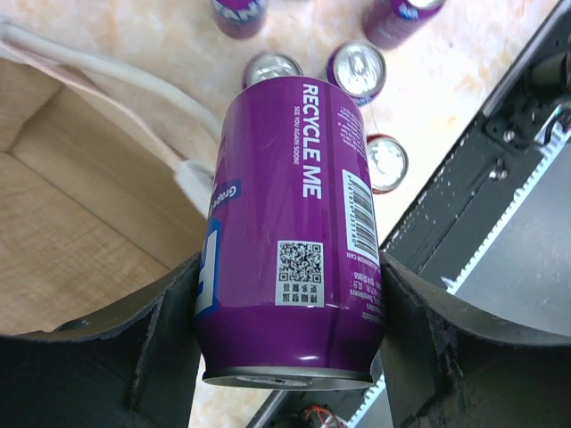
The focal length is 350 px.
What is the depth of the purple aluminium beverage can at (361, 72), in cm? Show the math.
Physical size ≈ 5.9 cm
Edge pixels: (335, 51), (381, 88)
Apparent size = sqrt((381 - 335)^2 + (88 - 51)^2) = 59 px
Distance = focal length * physical size / apparent size = 350 * 5.9 / 59 = 35.0 cm
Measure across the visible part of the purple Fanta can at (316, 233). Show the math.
Physical size ≈ 5.7 cm
Edge pixels: (207, 233), (376, 233)
Apparent size = 376 - 207 = 169 px
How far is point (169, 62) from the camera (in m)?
0.438
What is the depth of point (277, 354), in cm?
8.9
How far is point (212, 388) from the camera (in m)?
0.501
